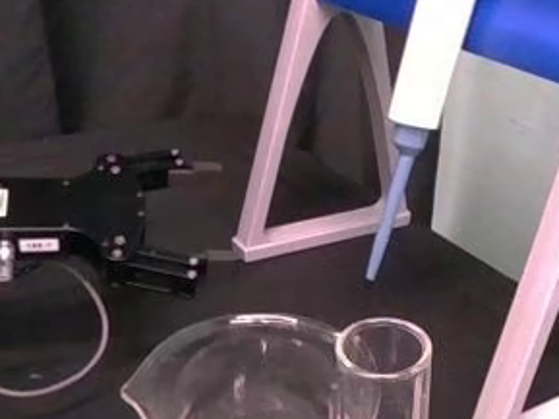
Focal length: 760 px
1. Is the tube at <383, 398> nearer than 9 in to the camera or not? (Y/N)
Y
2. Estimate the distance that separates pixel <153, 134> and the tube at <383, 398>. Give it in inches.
30.5 in
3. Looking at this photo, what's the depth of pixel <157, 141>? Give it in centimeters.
86.2 cm
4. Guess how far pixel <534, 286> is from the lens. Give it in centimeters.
36.9 cm
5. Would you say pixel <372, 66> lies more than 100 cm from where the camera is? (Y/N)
N
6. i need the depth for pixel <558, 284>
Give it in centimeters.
36.2 cm
